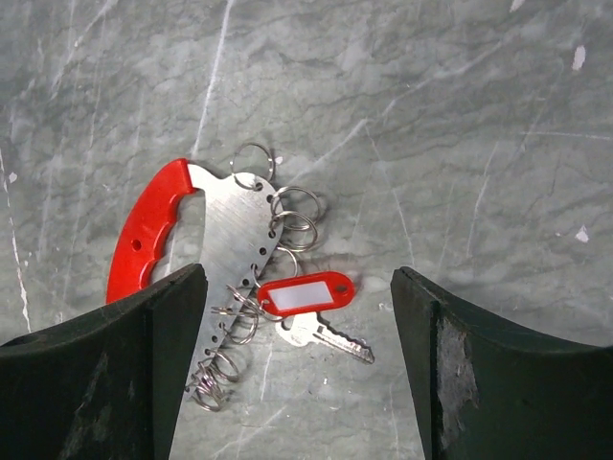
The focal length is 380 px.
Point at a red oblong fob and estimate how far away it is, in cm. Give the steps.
Position in the image: (320, 291)
Edge pixels: (258, 301), (354, 286)
Size in pixels = sqrt((354 - 258)^2 + (301 - 286)^2) = 97 px
True size: about 4.9 cm
Depth = focal length * true size / size in pixels = 380 * 4.9 / 97 = 19.2 cm
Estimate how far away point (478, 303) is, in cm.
16.4
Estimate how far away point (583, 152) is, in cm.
14.3
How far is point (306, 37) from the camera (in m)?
0.174
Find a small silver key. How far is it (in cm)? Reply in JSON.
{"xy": [307, 330], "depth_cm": 19.2}
